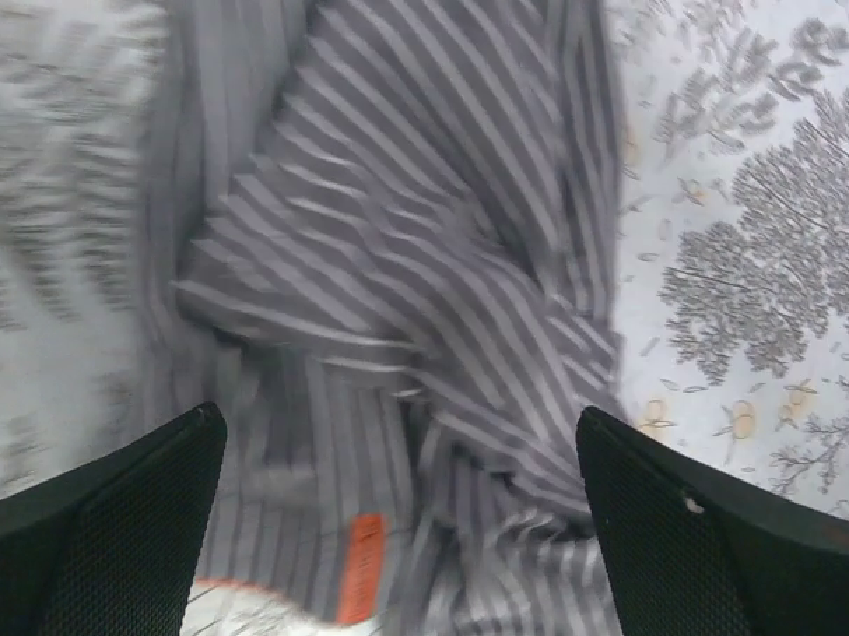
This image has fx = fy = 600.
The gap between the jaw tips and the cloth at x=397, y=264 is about 4.7 centimetres.
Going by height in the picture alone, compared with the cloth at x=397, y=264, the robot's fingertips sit lower.
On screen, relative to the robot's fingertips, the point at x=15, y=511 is lower.
